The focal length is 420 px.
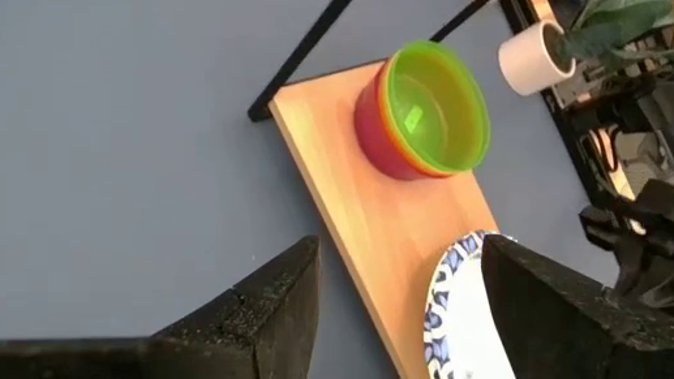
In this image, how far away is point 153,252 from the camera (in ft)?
1.009

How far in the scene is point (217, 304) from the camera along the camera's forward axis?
7.0 cm

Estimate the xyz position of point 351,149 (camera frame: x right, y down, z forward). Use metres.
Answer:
(0.013, -0.037, 0.380)

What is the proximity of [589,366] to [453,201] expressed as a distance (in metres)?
0.390

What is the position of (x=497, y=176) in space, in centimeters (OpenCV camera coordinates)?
(22.1, -1.8, 56.9)

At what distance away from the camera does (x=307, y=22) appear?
1.450ft

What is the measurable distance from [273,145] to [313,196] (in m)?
0.066

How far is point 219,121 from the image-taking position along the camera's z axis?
0.362 m

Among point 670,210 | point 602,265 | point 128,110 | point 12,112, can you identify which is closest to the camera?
point 12,112

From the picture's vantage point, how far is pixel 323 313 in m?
0.374

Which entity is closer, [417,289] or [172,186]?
[172,186]

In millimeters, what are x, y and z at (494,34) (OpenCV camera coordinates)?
(256, -252, 663)

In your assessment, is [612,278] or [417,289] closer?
[417,289]

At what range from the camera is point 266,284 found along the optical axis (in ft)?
0.256

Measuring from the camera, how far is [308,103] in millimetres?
364

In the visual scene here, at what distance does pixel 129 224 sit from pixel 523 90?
0.591 meters

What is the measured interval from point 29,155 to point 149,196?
0.075 meters

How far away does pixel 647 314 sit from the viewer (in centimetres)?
6.2

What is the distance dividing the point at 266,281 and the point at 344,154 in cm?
30.1

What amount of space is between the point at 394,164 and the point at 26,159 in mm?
260

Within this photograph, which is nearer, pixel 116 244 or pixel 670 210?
pixel 116 244

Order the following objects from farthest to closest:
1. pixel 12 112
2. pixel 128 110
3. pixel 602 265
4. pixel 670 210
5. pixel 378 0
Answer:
pixel 602 265, pixel 378 0, pixel 670 210, pixel 128 110, pixel 12 112

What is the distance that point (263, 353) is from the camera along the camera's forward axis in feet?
0.209
